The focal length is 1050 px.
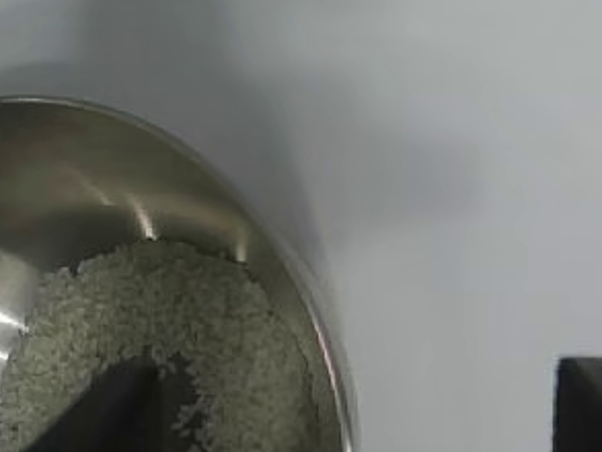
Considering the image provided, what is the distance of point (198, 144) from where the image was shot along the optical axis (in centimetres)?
38.5

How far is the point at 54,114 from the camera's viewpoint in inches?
12.36

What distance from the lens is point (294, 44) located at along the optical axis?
37.8 cm

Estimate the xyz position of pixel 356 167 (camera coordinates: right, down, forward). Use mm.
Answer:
(19, -21, 367)

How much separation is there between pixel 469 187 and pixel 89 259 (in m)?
0.14

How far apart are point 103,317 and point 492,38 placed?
16.9 centimetres

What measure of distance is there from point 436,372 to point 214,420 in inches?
3.07

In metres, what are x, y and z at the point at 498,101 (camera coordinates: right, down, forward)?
(0.067, -0.042, 0.355)

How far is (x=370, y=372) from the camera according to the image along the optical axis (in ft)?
1.18

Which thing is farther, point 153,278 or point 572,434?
point 153,278

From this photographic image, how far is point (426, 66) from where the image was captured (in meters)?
0.36

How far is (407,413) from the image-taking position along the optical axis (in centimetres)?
35.5

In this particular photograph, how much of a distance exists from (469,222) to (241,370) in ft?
0.30

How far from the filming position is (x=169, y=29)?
1.287 feet

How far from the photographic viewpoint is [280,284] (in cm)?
35.2

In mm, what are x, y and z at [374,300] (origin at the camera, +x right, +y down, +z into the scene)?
(25, 26, 361)

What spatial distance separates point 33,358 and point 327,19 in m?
0.16

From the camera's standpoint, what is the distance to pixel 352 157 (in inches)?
14.47

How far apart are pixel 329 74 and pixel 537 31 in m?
0.07

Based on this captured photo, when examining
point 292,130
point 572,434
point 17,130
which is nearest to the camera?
point 572,434

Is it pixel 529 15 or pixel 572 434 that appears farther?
pixel 529 15

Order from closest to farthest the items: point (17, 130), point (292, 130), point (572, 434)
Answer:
point (572, 434), point (17, 130), point (292, 130)

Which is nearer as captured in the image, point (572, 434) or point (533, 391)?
point (572, 434)
